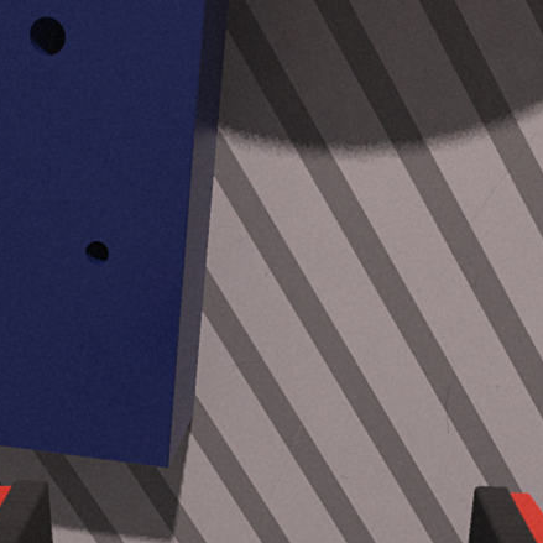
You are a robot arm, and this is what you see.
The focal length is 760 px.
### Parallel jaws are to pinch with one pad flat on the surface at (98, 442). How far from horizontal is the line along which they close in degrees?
around 90 degrees

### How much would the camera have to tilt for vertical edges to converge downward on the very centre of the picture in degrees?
around 13 degrees

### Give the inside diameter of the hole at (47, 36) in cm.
around 0.8 centimeters

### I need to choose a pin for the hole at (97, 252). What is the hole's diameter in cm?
around 0.6 centimeters

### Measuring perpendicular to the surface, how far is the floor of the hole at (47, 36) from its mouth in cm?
around 1.3 centimeters

